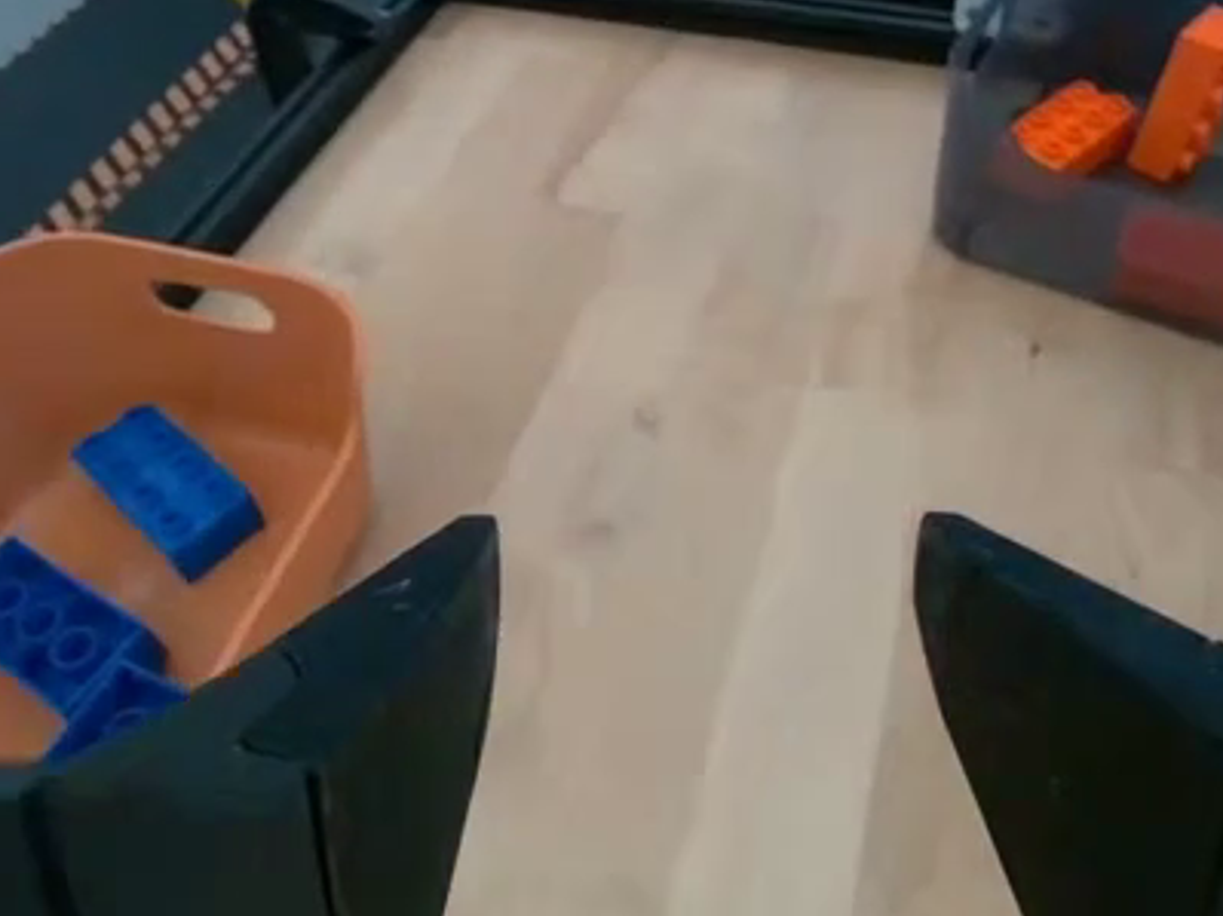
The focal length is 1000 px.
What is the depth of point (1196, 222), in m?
0.347
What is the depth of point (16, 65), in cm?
218.4
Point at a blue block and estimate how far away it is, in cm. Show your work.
Location: (154, 470)
Edges: (132, 522), (205, 452)
Apparent size = √((205 − 132)² + (522 − 452)²) = 101 px
Real size ≈ 3.2 cm
Distance = focal length × real size ÷ apparent size = 1000 × 3.2 ÷ 101 = 31.7 cm
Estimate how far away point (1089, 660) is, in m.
0.073
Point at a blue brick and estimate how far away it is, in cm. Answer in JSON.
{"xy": [127, 681], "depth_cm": 28.1}
